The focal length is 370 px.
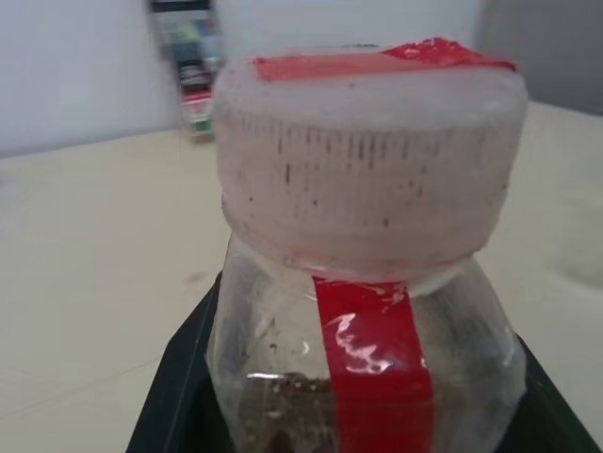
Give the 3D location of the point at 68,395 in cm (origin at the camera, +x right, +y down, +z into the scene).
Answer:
(-12.3, 8.8, 19.1)

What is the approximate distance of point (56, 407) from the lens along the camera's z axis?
0.611 feet

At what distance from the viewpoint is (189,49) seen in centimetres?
43.5

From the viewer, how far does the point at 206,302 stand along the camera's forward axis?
0.250ft

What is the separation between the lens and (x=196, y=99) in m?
0.441

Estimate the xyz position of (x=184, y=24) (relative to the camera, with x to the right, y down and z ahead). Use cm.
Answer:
(-14.0, -24.2, 43.3)

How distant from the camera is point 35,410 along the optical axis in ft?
0.608

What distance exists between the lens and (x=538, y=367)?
0.241 feet

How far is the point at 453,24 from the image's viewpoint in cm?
75.4

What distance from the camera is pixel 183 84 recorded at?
433 mm

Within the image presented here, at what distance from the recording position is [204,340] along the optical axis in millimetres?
69
